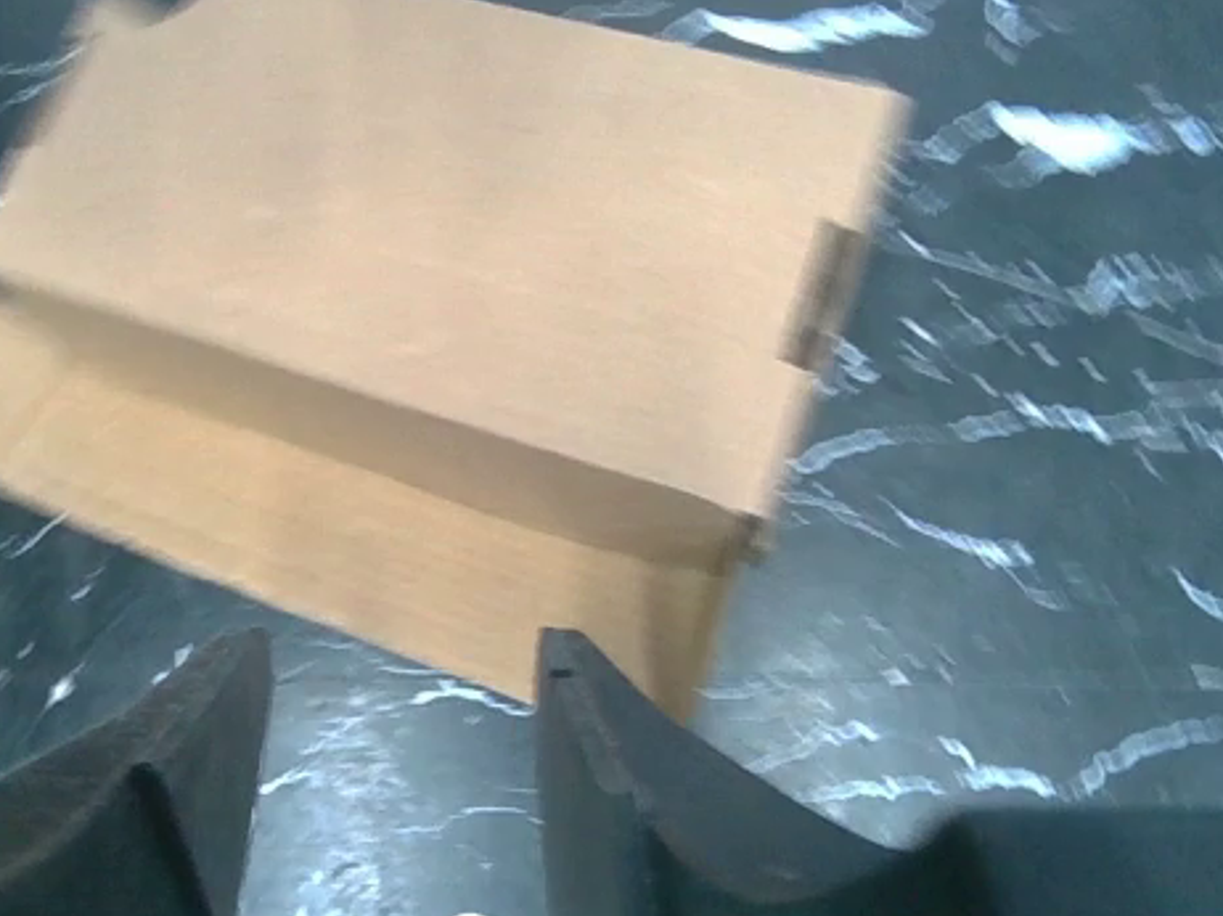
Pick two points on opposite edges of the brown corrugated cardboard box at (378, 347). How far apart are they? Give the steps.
Actual span ~ 14.3 cm
Edges: (286, 604), (500, 9)
Span in pixels = sqrt((500 - 286)**2 + (604 - 9)**2) = 632 px
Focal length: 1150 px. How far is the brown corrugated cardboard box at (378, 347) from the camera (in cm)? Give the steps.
Depth = focal length * actual span / span in pixels = 1150 * 14.3 / 632 = 26.0 cm
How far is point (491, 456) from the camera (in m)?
0.240
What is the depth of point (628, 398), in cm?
22.3
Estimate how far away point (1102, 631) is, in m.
0.248
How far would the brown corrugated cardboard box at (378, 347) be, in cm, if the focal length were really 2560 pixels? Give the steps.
Depth = focal length * actual span / span in pixels = 2560 * 14.3 / 632 = 57.9 cm
